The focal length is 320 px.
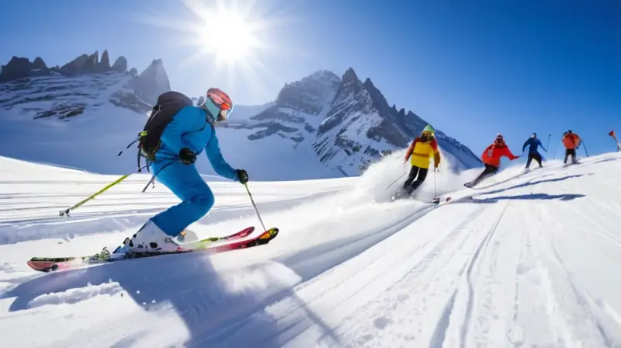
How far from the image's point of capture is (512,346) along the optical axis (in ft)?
5.12

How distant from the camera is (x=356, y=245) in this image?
11.4 ft

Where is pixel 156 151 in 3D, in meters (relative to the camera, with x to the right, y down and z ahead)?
(-1.45, -0.22, 3.05)

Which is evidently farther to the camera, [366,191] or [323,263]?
[366,191]

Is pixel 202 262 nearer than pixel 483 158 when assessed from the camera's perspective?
Yes

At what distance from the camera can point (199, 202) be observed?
10.5 feet

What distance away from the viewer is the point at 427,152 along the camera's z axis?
30.3 feet

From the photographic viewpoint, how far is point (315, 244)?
3.50 m

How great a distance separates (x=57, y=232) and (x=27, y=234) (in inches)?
12.0

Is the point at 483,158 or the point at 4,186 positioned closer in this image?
the point at 4,186

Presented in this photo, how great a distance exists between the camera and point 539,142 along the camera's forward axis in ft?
52.2

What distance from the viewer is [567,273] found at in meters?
2.47

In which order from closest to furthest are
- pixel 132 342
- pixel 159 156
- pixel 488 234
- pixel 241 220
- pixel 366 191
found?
1. pixel 132 342
2. pixel 159 156
3. pixel 488 234
4. pixel 241 220
5. pixel 366 191

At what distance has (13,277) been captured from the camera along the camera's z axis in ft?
7.93

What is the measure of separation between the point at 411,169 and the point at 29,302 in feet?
28.6

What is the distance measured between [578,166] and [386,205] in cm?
1277

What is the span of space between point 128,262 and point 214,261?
69 centimetres

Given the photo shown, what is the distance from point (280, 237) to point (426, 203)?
4.22 meters

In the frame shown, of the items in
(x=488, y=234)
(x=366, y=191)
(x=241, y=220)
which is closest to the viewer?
(x=488, y=234)

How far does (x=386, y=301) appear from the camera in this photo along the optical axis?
2.08m

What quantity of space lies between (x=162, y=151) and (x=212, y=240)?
3.70 ft

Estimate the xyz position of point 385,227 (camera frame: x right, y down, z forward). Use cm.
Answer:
(102, 73, 441)

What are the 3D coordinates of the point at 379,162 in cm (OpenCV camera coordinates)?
(233, -38, 1089)
